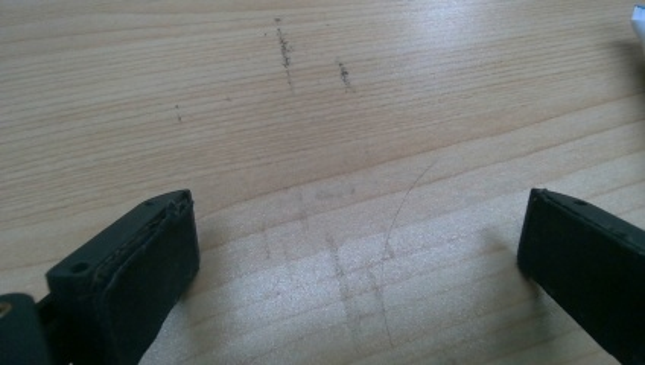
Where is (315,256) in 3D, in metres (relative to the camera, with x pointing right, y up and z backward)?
(-0.002, -0.022, -0.098)

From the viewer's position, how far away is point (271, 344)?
88 millimetres

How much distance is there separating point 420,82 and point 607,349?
0.096 meters

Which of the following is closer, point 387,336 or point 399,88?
point 387,336

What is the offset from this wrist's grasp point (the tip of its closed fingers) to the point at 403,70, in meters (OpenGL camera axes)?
(0.022, 0.051, -0.016)

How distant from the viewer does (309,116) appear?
0.394 feet

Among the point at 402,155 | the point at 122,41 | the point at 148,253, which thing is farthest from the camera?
the point at 122,41

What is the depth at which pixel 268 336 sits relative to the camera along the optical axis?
0.089 m

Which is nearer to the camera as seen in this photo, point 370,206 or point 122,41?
point 370,206

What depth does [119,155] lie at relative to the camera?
11.4 centimetres

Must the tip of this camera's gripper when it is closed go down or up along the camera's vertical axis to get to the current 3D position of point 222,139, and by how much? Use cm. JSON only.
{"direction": "up", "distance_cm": 2.3}

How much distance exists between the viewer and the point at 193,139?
117 mm

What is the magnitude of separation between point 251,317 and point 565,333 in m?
0.085

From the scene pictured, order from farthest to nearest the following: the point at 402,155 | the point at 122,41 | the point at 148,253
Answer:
the point at 122,41 → the point at 402,155 → the point at 148,253

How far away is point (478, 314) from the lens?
0.090 m

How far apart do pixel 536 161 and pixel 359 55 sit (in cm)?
7.6

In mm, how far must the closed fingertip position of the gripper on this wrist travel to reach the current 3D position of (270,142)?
35

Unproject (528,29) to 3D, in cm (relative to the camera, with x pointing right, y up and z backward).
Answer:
(8.7, 6.5, -13.8)

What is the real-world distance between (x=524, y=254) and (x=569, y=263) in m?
0.023

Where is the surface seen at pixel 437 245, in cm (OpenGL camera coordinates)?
(3.4, -1.9, -9.9)

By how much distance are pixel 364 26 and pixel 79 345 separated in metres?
0.140

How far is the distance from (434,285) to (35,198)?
0.425 ft

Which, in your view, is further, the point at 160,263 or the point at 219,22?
the point at 219,22

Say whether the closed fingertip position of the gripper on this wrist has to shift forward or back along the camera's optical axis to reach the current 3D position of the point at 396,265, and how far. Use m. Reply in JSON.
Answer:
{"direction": "back", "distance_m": 0.017}

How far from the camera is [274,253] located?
99 mm

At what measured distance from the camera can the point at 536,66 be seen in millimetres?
129

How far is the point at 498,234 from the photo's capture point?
100 millimetres
